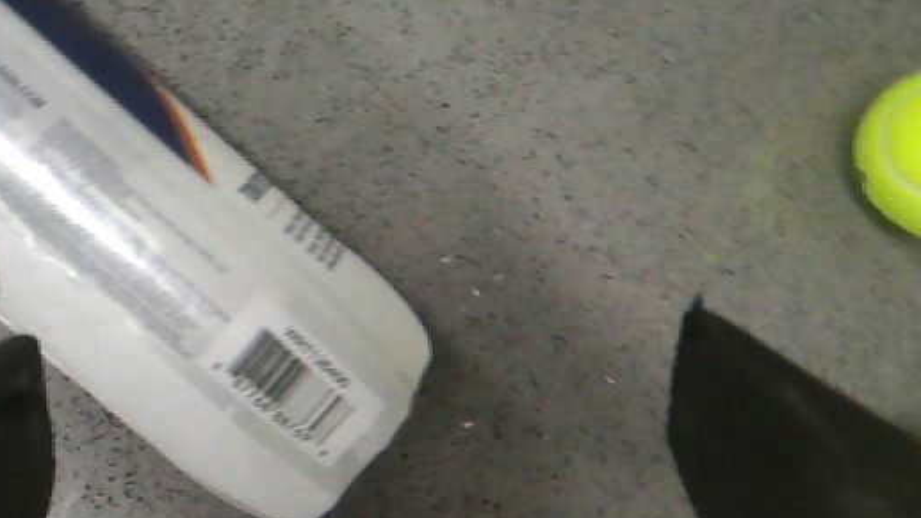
How far ahead of your fingertips is the can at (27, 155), counting only the way the gripper faces? A rough figure will do. -> Around 10cm forward.
Figure out whether the ball at (888, 143) lies left or right of the hand. -> Right, that's it.
Lateral offset direction of the can relative to the TCP: left or right? -> It's left for the can.
Would the gripper still be short of the ball at (888, 143) after advancing 12cm in the direction it points? -> yes
